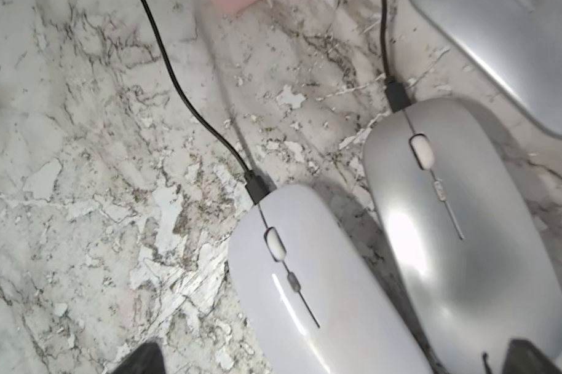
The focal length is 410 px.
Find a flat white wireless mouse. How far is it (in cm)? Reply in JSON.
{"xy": [329, 322], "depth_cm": 16.5}
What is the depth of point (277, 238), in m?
0.181
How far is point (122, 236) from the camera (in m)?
0.235
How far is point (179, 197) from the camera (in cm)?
23.1
